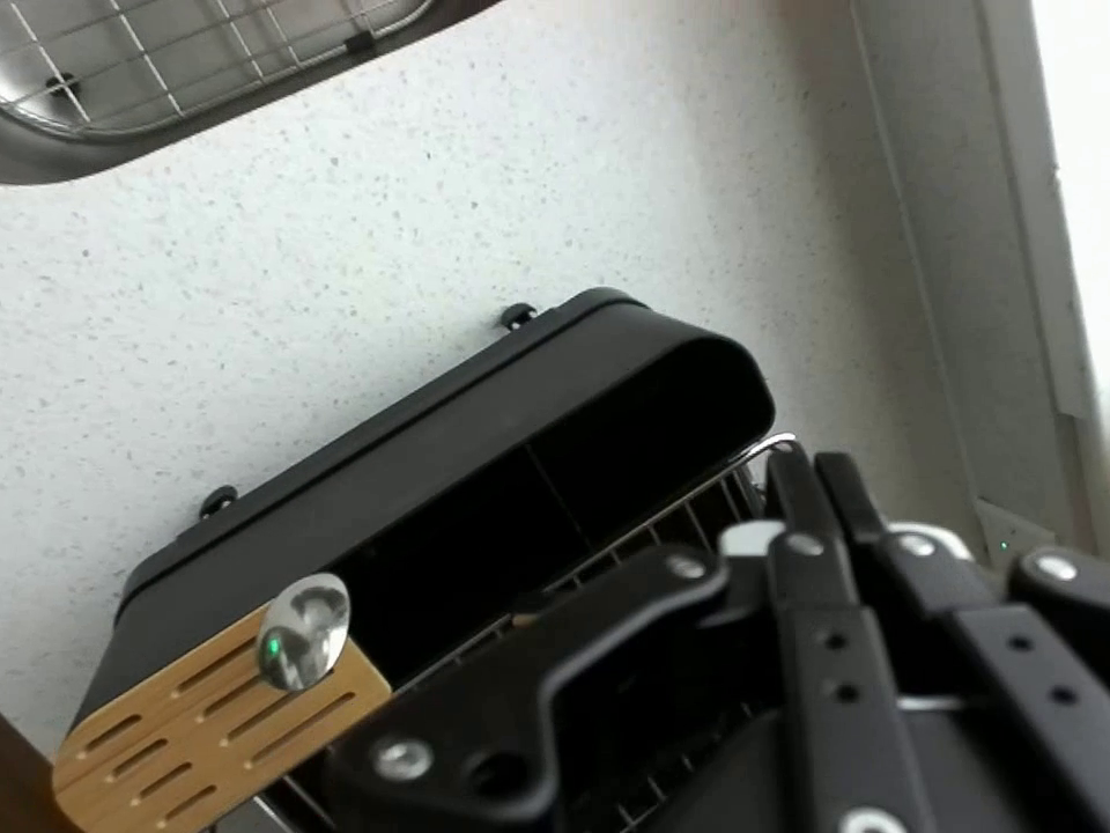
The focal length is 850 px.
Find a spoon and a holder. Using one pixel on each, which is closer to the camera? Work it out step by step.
Spoon: pixel (305, 629), depth ≈ 28.7 cm
Holder: pixel (463, 429), depth ≈ 37.0 cm
Comparison: 28.7 < 37.0
Closer: spoon
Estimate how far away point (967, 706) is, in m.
0.095
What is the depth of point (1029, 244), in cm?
51.4
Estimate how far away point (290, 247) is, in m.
0.451
